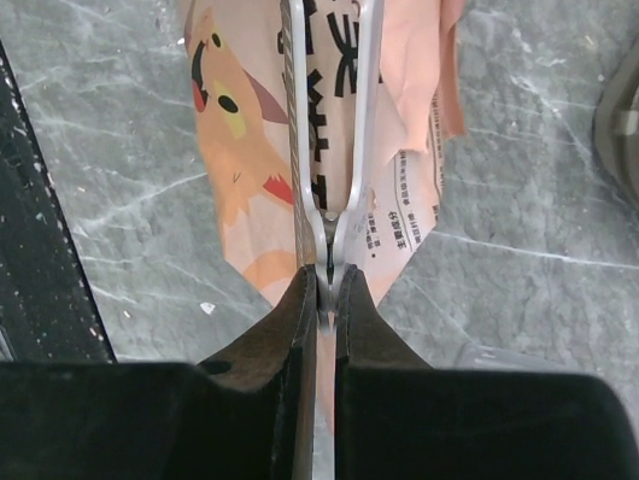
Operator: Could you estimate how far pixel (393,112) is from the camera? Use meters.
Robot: 0.186 meters
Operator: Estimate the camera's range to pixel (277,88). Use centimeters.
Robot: 16.9 centimeters
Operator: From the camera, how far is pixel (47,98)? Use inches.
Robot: 11.5 inches
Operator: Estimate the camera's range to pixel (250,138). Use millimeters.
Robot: 193 millimeters
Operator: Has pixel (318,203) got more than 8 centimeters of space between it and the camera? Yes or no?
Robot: Yes
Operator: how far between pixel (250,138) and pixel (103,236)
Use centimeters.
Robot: 17.3 centimeters
